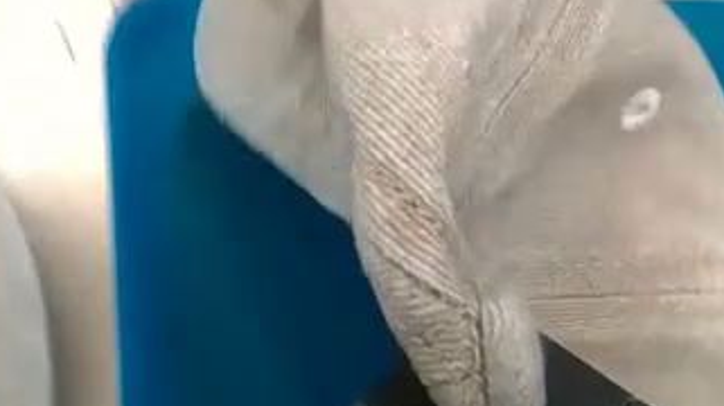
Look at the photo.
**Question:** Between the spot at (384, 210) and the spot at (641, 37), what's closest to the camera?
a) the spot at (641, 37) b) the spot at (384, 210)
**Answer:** b)

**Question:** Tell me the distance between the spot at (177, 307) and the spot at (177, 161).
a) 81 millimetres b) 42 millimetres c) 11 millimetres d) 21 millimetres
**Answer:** b)

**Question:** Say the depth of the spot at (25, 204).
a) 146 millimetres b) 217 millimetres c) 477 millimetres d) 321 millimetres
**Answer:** b)

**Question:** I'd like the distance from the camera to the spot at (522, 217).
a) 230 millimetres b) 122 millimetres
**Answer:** b)

